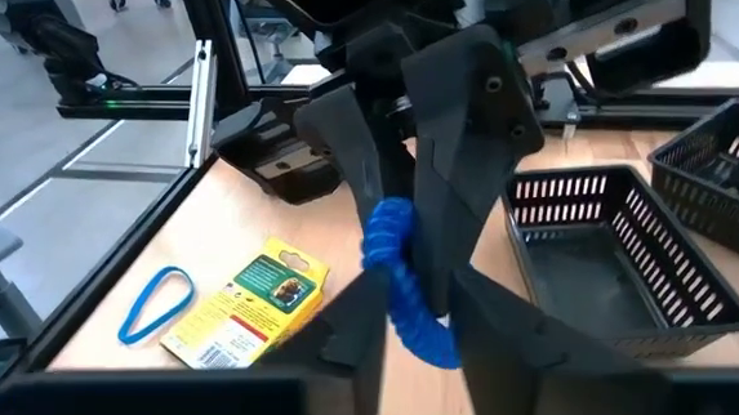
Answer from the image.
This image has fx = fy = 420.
Q: Looking at this photo, what's the depth of the surface at column 569, row 161?
A: about 43.2 centimeters
Q: Looking at this photo, what's the depth of the surface at column 34, row 206?
A: about 189.2 centimeters
Q: Looking at this photo, what's the depth of the surface at column 721, row 230?
A: about 31.8 centimeters
Q: Looking at this photo, what's the depth of the surface at column 575, row 299?
A: about 30.2 centimeters
Q: Looking at this photo, what's the depth of the surface at column 506, row 299?
A: about 8.1 centimeters
